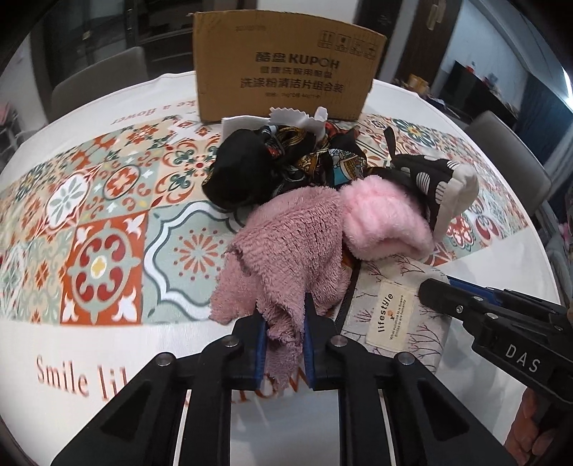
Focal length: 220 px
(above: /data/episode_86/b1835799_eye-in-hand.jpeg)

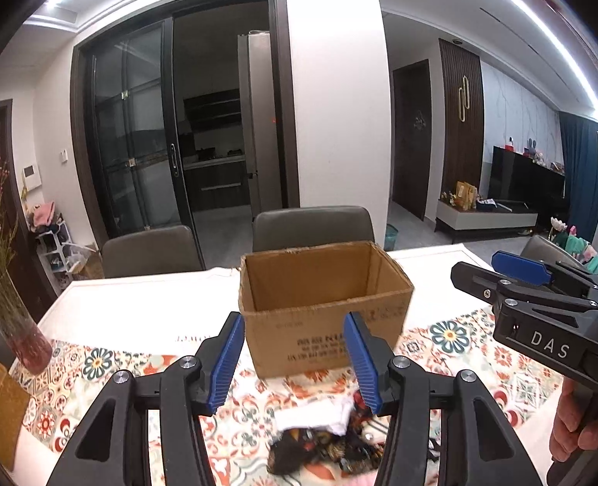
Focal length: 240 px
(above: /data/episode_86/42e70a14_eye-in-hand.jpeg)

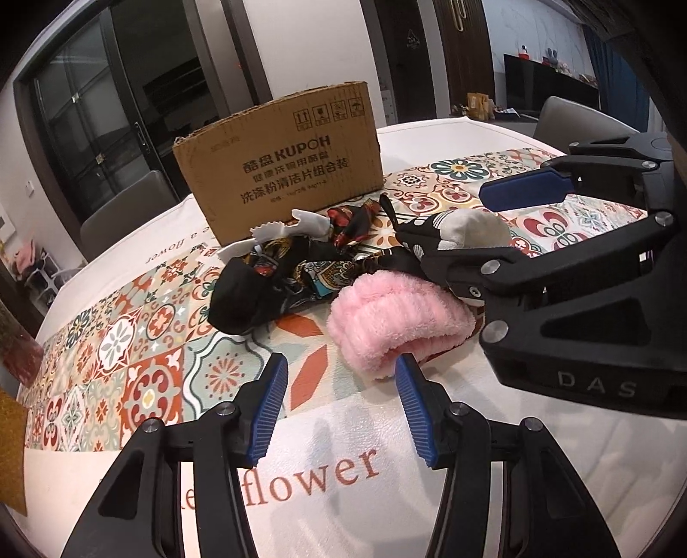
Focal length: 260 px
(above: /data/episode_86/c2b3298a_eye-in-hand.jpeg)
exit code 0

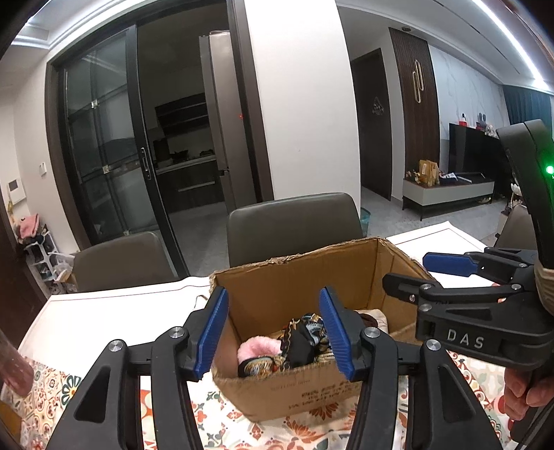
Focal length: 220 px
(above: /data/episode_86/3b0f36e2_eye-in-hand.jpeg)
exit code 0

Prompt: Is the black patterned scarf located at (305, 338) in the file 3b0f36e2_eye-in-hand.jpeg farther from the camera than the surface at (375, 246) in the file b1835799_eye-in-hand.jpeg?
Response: yes

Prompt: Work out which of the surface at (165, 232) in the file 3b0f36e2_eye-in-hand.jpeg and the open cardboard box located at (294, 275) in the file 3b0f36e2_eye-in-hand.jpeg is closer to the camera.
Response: the open cardboard box located at (294, 275) in the file 3b0f36e2_eye-in-hand.jpeg

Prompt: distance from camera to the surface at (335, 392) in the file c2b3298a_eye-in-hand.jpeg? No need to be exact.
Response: 162mm

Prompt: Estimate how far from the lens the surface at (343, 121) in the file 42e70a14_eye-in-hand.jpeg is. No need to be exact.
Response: 1228mm

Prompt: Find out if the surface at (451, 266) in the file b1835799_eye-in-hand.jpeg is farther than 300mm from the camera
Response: no

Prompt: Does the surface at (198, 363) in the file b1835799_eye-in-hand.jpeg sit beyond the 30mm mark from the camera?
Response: yes

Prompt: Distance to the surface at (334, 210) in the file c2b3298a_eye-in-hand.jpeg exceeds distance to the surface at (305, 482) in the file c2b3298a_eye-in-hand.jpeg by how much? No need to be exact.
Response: 130mm

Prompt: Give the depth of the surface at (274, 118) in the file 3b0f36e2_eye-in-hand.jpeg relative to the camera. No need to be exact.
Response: 1115mm

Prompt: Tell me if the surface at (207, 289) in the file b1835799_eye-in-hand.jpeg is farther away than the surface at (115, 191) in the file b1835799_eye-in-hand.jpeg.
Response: no

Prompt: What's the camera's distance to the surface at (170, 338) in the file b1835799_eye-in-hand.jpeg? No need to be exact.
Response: 116mm

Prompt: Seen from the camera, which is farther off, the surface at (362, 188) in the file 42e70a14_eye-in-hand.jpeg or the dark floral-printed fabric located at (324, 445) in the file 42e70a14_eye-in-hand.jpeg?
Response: the surface at (362, 188) in the file 42e70a14_eye-in-hand.jpeg

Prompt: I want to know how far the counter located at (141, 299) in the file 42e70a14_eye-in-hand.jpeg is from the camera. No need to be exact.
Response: 513mm

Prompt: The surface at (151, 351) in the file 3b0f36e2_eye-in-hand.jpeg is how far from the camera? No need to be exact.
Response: 65mm

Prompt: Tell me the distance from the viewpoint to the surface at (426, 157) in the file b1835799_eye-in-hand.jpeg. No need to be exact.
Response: 132mm

